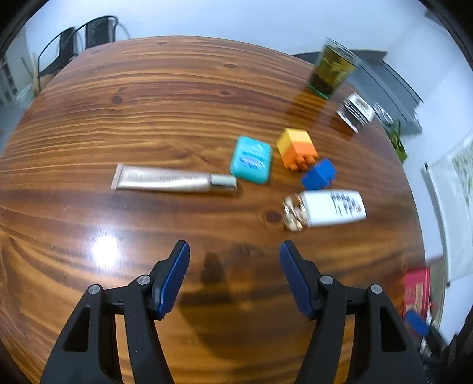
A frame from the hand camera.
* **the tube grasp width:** 2.2 centimeters
